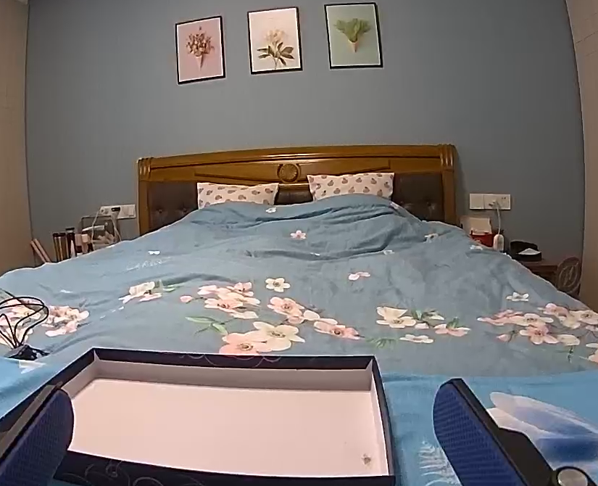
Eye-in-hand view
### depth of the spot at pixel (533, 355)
64.0 cm

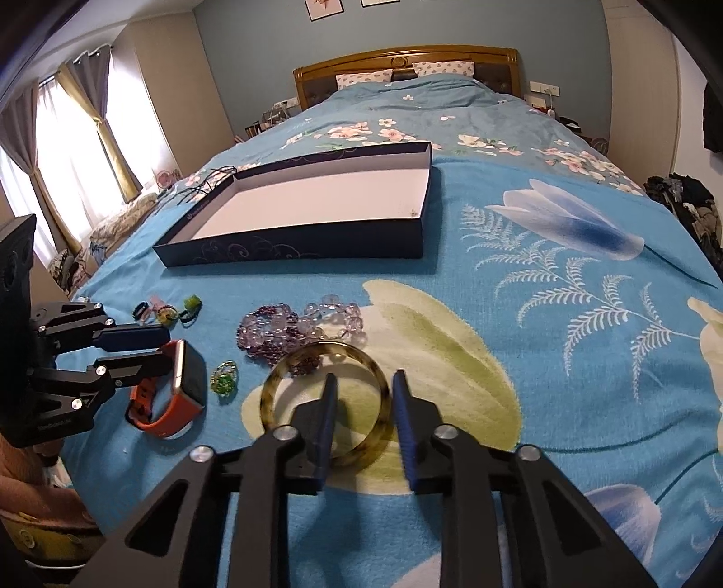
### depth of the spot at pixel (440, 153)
51.3 cm

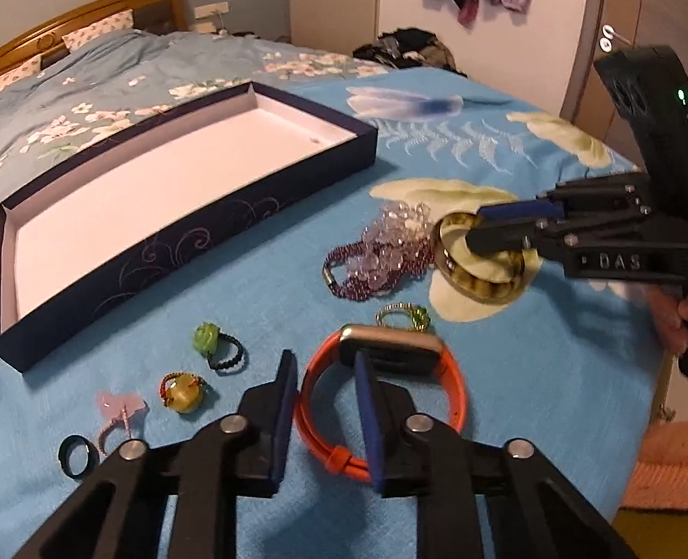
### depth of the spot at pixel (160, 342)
15.7 cm

